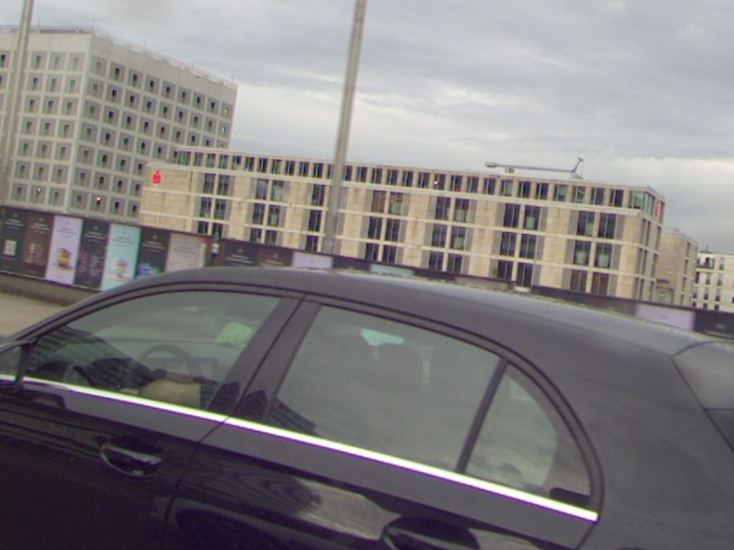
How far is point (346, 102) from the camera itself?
433 inches

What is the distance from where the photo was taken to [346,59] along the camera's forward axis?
10854 mm

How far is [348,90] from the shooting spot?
36.1ft

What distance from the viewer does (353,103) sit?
1110 centimetres

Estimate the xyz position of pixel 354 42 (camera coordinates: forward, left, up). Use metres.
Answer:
(10.98, 0.13, 2.66)

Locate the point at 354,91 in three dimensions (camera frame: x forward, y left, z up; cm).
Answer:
(1104, 13, 211)

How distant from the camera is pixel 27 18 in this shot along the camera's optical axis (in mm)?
13985

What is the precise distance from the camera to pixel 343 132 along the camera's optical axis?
11009 mm

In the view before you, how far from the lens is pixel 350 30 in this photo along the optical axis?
35.7ft

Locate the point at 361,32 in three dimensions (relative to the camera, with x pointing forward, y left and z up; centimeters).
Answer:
(1102, 4, 280)

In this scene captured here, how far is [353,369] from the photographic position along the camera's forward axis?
4074 mm

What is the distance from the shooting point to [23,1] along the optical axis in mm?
13865
